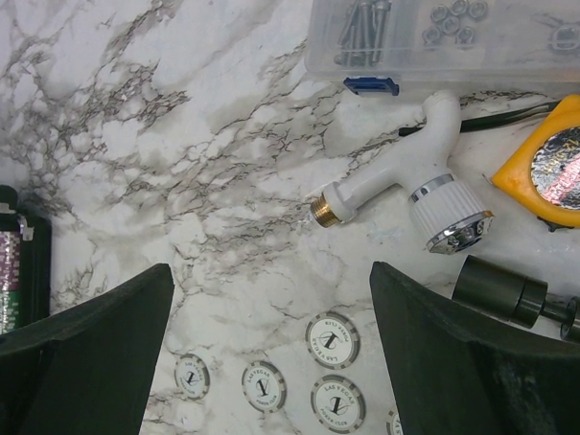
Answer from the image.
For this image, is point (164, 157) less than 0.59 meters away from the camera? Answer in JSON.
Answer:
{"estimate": true}
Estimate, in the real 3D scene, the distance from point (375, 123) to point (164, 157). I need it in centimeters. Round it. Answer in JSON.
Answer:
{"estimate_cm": 20}
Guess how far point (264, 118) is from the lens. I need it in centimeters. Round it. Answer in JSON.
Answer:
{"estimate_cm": 29}
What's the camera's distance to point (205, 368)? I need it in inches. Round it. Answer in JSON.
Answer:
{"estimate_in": 13}
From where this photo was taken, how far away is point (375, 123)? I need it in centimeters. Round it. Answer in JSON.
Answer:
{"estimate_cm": 25}
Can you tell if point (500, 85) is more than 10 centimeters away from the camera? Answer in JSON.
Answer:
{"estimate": true}
